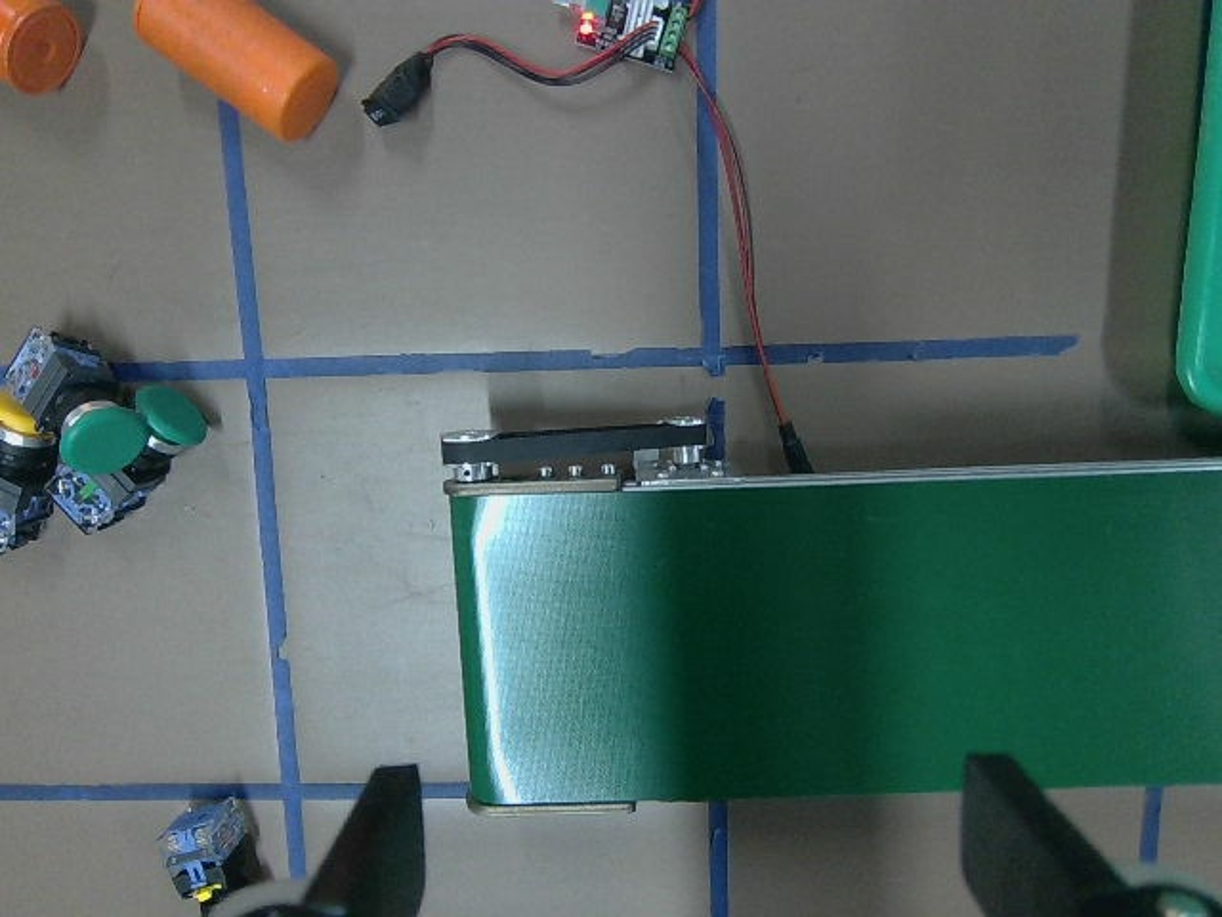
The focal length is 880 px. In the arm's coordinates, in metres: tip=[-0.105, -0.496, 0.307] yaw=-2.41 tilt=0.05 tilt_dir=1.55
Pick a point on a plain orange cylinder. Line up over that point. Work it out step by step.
Plain orange cylinder: pixel (231, 46)
Where the gripper would land: (663, 512)
Gap right in the picture ≈ -0.196 m
Gap up in the picture ≈ 0.211 m
Picture right, in the arm's axes = (cos(yaw), sin(yaw)) = (cos(-2.41), sin(-2.41)) = (-0.744, -0.668)
Picture up, in the arm's axes = (-sin(yaw), cos(yaw)) = (0.668, -0.744)
Move = gap right × picture right + gap up × picture up = -0.196 × (-0.744, -0.668) + 0.211 × (0.668, -0.744) = (0.287, -0.026) m
New position = tip + move = (-0.105, -0.496) + (0.287, -0.026) = (0.182, -0.522) m
Length of the move = √(0.287² + (-0.026)²) = 0.288 m
Lined up to begin with (within 0.02 m)? 0.288 ≥ 0.02, so no
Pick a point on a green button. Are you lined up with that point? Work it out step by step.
Green button: pixel (167, 409)
Where the gripper would land: (663, 512)
Gap right in the picture ≈ -0.251 m
Gap up in the picture ≈ 0.044 m
Picture right, in the arm's axes = (cos(yaw), sin(yaw)) = (cos(-2.41), sin(-2.41)) = (-0.744, -0.668)
Picture up, in the arm's axes = (-sin(yaw), cos(yaw)) = (0.668, -0.744)
Move = gap right × picture right + gap up × picture up = -0.251 × (-0.744, -0.668) + 0.044 × (0.668, -0.744) = (0.216, 0.135) m
New position = tip + move = (-0.105, -0.496) + (0.216, 0.135) = (0.111, -0.361) m
Length of the move = √(0.216² + 0.135²) = 0.255 m
Lined up (within 0.02 m)? 0.255 ≥ 0.02, so no
